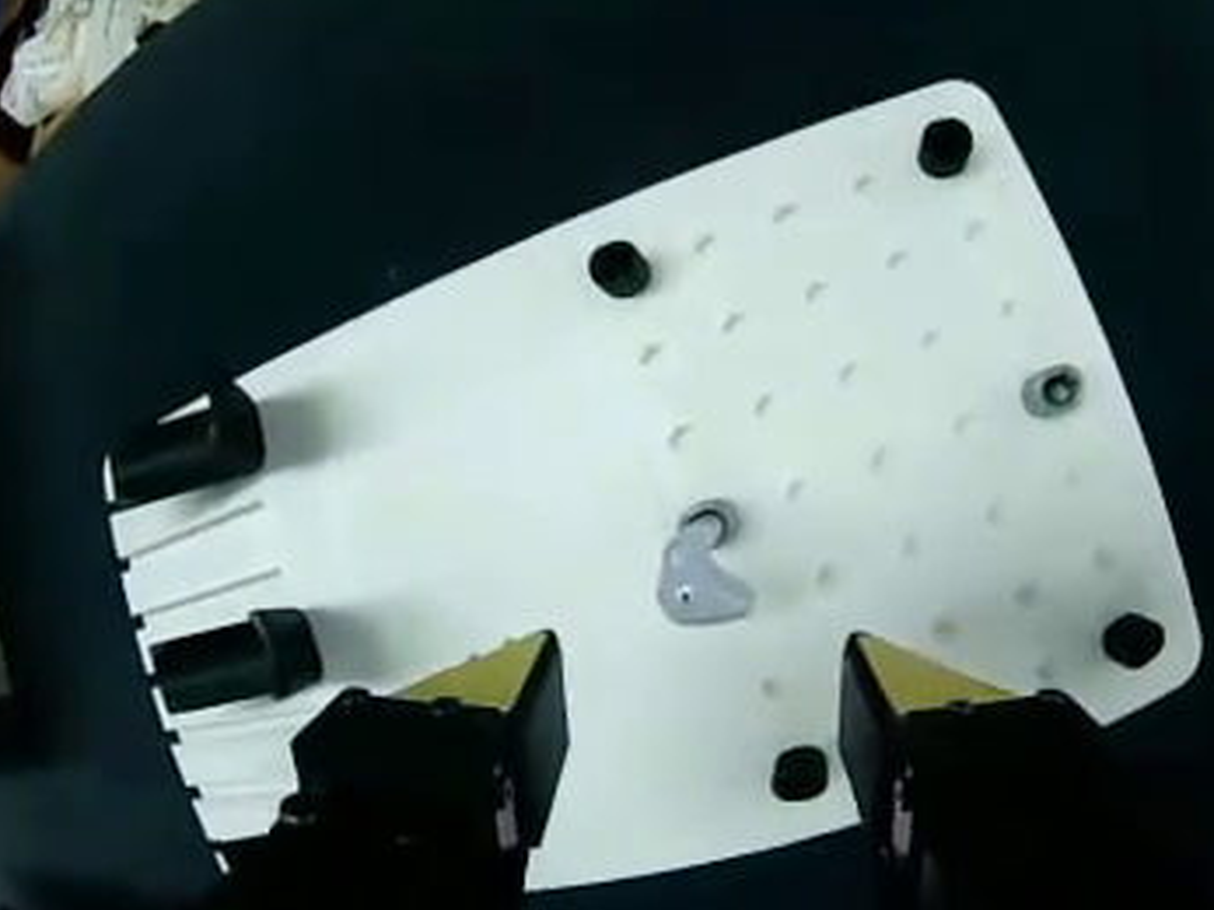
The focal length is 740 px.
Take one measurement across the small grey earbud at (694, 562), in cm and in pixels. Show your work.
Actual size: about 2.0 cm
Edge pixels: (682, 522), (713, 622)
Apparent size = sqrt((713 - 682)^2 + (622 - 522)^2) = 105 px
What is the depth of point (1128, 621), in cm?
13.7
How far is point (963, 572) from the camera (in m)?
0.151
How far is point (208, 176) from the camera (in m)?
0.212
